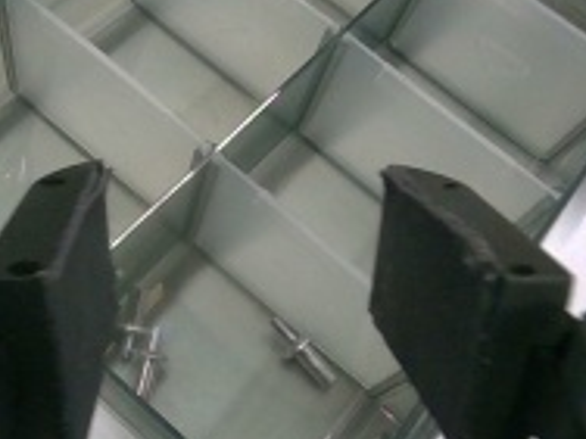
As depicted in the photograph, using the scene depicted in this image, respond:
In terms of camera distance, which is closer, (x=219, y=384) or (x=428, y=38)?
(x=219, y=384)

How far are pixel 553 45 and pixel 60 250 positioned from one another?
0.510 ft

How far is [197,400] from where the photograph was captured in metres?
0.159

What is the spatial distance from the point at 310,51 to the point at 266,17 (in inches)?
0.57

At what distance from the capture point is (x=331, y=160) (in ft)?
0.660

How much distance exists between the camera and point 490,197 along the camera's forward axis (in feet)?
0.563

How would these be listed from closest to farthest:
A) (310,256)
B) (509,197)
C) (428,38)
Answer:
(310,256) < (509,197) < (428,38)

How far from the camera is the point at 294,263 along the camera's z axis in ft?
0.492

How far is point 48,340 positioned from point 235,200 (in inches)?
2.99

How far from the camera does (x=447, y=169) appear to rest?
0.175 meters

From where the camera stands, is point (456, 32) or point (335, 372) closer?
point (335, 372)

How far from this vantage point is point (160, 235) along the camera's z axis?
15.1cm

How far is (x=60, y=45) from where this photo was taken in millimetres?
152

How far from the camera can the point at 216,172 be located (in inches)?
5.71

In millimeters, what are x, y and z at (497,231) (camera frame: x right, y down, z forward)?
(26, 2, 92)

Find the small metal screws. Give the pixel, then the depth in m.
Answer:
[141,347], 0.161 m

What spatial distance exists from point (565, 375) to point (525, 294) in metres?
0.010

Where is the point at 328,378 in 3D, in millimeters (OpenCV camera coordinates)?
(9, 40, 168)
